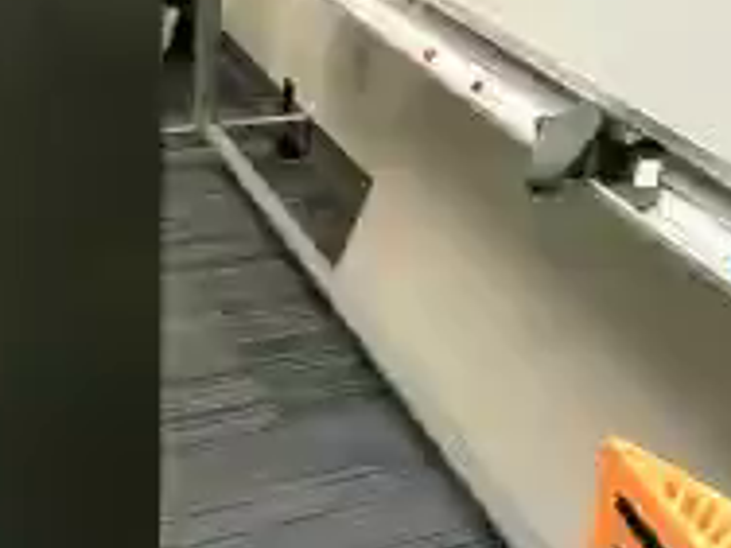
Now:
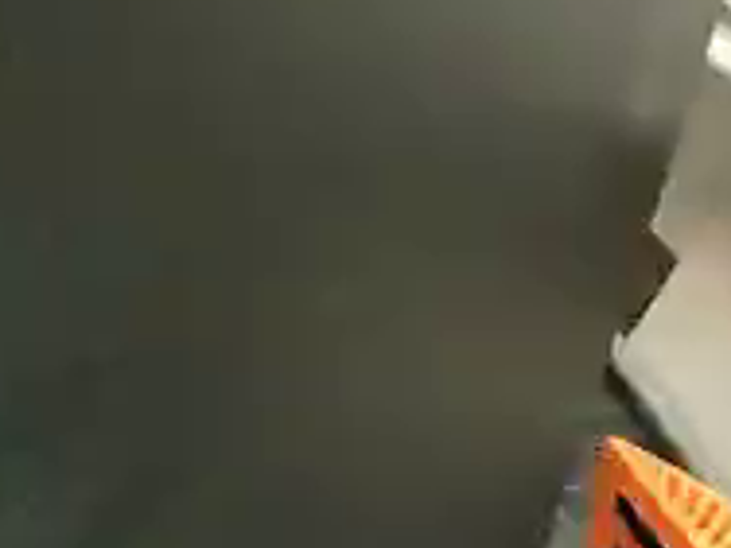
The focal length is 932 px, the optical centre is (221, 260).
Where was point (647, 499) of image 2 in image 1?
on the gripper
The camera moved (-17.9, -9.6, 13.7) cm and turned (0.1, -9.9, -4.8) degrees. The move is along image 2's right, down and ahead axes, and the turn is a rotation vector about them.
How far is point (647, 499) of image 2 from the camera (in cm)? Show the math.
Same point in image 1: it moves with the camera, so can't triangulate
Depth ~ 16.2 cm
